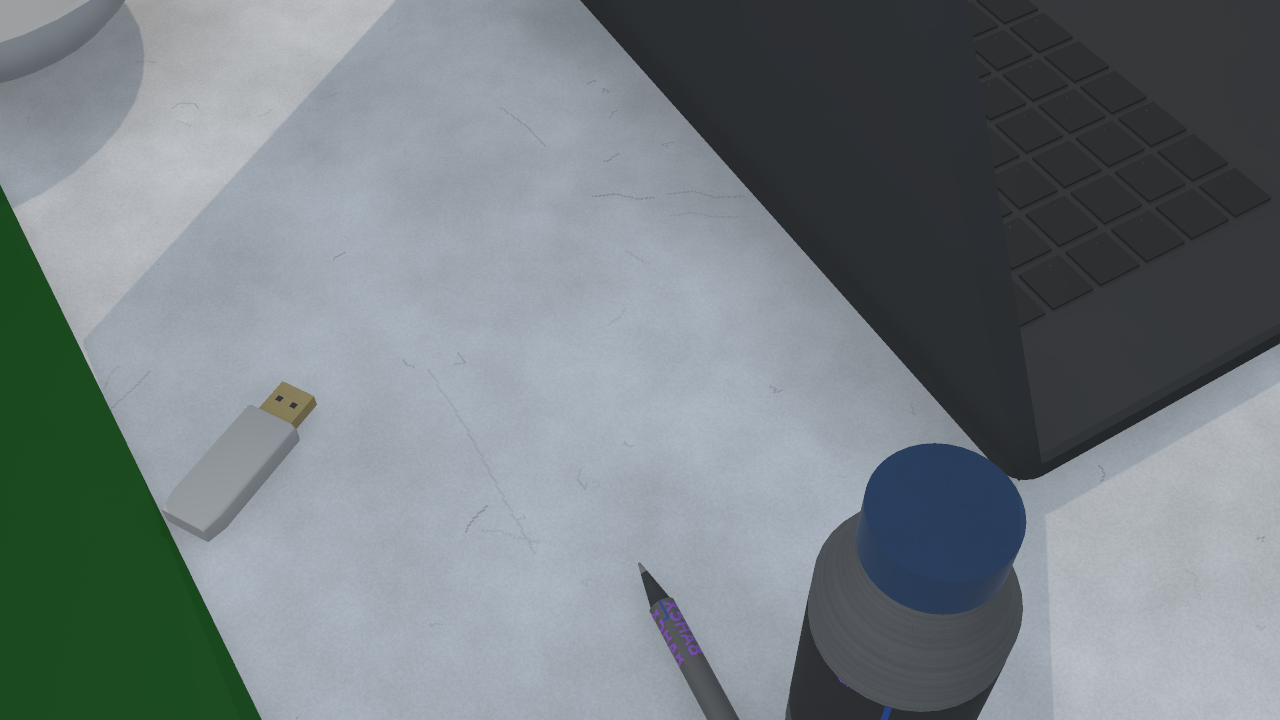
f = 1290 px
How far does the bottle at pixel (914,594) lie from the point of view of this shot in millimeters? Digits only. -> 239
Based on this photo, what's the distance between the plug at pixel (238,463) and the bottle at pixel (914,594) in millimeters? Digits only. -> 210
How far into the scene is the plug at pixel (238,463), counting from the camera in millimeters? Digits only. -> 368
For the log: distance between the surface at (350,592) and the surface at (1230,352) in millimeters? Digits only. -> 264
